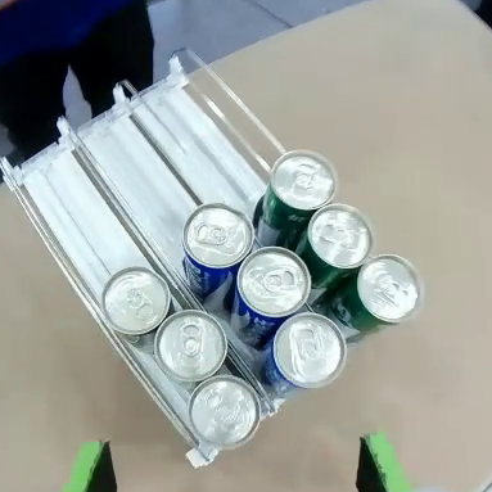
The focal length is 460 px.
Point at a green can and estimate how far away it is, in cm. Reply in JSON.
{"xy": [382, 297], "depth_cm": 32.4}
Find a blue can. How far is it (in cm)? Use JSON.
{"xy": [216, 230], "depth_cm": 33.1}
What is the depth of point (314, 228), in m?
0.33
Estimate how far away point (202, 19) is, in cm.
169.7
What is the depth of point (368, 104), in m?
0.53
